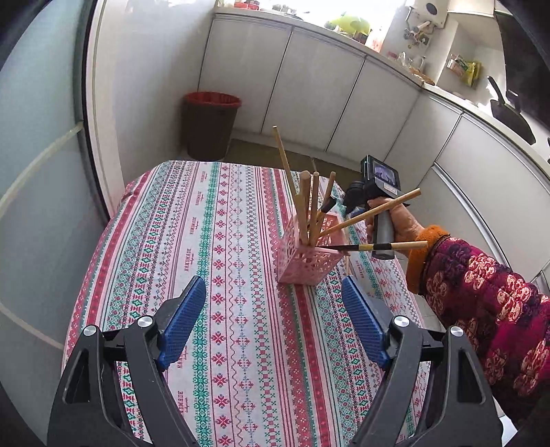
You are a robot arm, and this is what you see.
What's the depth to the table at x=144, y=261? Report lengths in m. Reply in plain English. -> I'd say 0.275 m.
What's the camera's distance to the spot at pixel x=234, y=376? Report lengths in m. Reply in plain English. -> Roughly 0.207 m from the viewpoint.
Which of the spot at pixel x=190, y=237 and the pink basket at x=306, y=265 is the camera farther from? Reply in plain English. -> Farther: the spot at pixel x=190, y=237
How far is the spot at pixel x=294, y=365 located from the table at x=144, y=261? Report lengths in m. Reply in plain English. -> Best guess: 0.262 m.
please estimate depth for the spot at pixel x=412, y=75
Report lengths in m. Reply in plain English. -> That's 0.776 m.
What's the spatial distance between the spot at pixel x=190, y=237 and the pink basket at x=306, y=265? Report lengths in m. Reply in plain English. -> Straight line: 0.193 m.
Farther one, the spot at pixel x=237, y=188 or the spot at pixel x=294, y=365? Reply in plain English. -> The farther one is the spot at pixel x=237, y=188.
